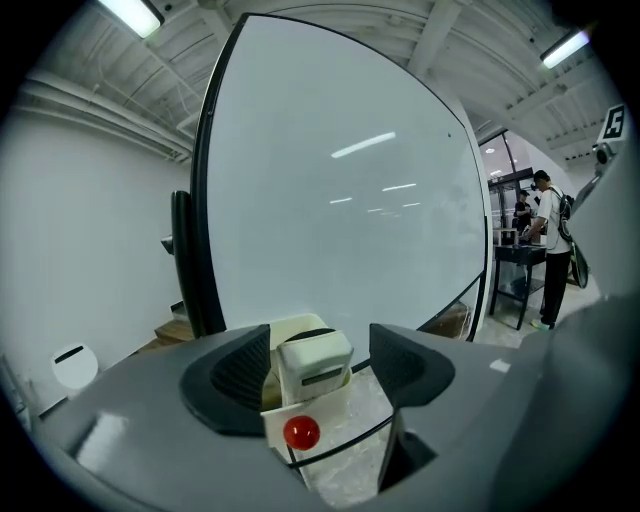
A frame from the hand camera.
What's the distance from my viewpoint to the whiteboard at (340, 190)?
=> It's 216 millimeters away.
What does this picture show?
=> A wide fisheye view from a gripper shows its dark-padded jaws near a pale object and a red ball, with a large white panel ahead and people standing in the background on the right.
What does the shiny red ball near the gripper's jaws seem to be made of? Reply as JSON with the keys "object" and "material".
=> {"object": "red ball", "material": "plastic"}
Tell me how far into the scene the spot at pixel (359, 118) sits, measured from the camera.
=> Estimated at 223 millimeters.
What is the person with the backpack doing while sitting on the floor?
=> The person with the backpack is not sitting but standing, next to a dark table or cart.
